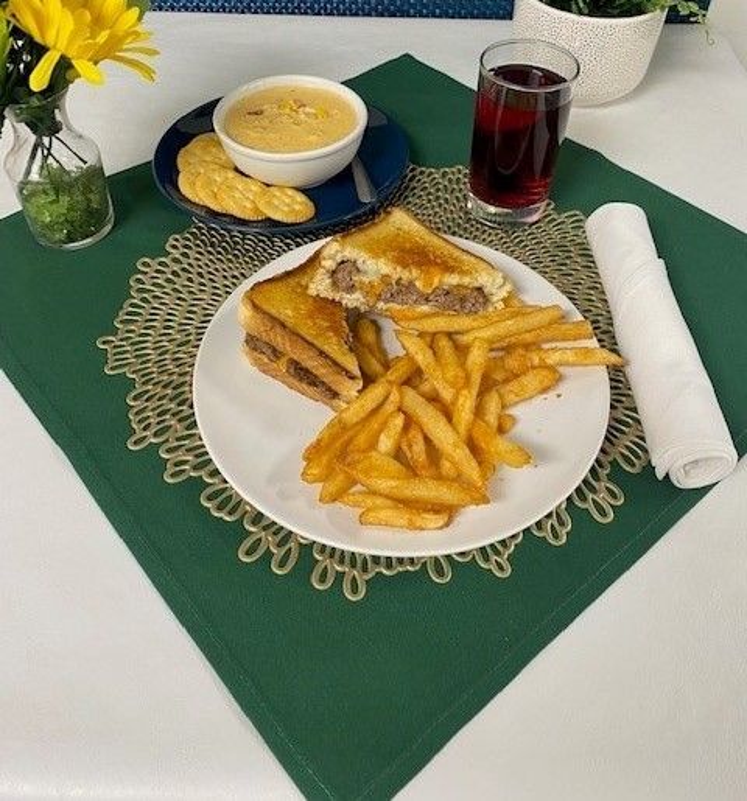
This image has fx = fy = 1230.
Give your best guess for how wide the white dinner plate at (290, 422) is. Give it in m. Just the number. -> 0.249
I'm wondering whether the pile of french fries is less wide than 0.3m. Answer yes or no. -> yes
Give the true size of the pile of french fries along its longest axis. Give it in m. Just the number. -> 0.188
